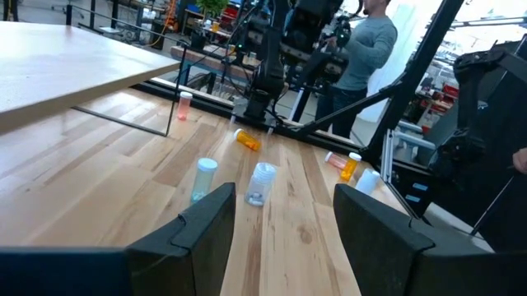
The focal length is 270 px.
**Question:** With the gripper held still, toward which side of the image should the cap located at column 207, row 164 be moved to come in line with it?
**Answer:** Right.

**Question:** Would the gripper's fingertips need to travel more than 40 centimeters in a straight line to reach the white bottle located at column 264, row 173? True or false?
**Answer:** False.

